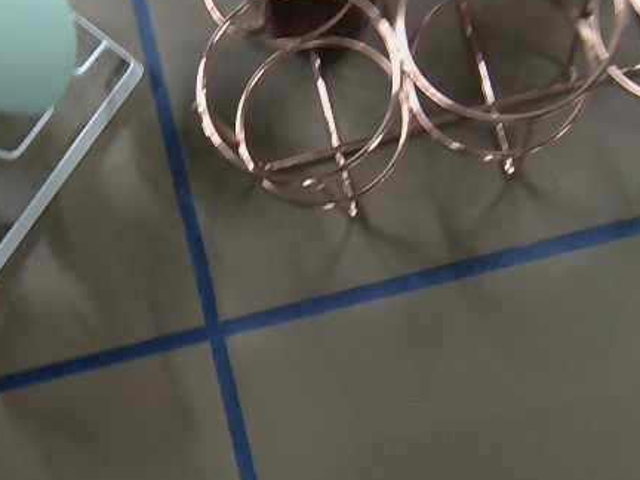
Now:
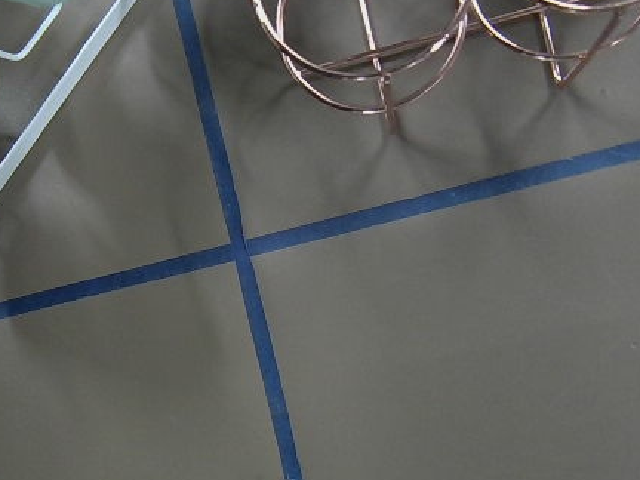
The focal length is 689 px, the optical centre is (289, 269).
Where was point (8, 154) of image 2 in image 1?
[1, 243]
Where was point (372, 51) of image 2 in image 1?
[333, 147]
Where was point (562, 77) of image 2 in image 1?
[512, 169]
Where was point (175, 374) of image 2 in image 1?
[152, 451]
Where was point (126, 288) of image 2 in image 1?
[108, 367]
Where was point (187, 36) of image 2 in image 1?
[168, 133]
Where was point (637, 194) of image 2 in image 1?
[591, 280]
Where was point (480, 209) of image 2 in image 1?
[440, 294]
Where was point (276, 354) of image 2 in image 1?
[247, 434]
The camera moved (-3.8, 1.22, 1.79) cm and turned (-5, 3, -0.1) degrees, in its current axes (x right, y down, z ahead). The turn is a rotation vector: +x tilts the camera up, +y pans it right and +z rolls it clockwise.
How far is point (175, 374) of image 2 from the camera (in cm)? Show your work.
Same point in image 1: (152, 451)
Lens distortion: small
Without the rotation = (152, 451) rotated by (5, -3, 0.1) degrees = (117, 389)
Parallax in x = 117 - 175 = -58 px
Pixels from centre = 117 - 289 = -172 px
Depth = (focal length · move right - pixels from centre · move ahead) / parallax = (689 · (-3.8) - (-172) · 1.79) / (-58) = (-2618.2 - (-307.88)) / (-58) = -2310.32 / (-58) = 39.8 cm
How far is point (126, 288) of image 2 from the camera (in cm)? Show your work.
Same point in image 1: (108, 367)
Lens distortion: small
Without the rotation = (108, 367) rotated by (5, -3, 0.1) degrees = (70, 307)
Parallax in x = 70 - 126 = -56 px
Pixels from centre = 70 - 289 = -219 px
Depth = (focal length · move right - pixels from centre · move ahead) / parallax = (689 · (-3.8) - (-219) · 1.79) / (-56) = (-2618.2 - (-392.01)) / (-56) = -2226.19 / (-56) = 39.8 cm
